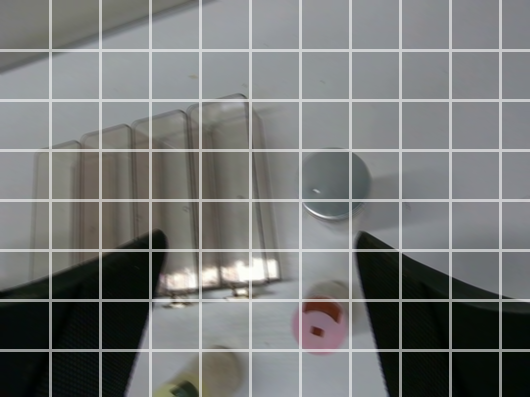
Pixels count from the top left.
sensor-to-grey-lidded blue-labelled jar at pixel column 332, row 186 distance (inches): 10
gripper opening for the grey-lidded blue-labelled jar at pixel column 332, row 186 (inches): 2
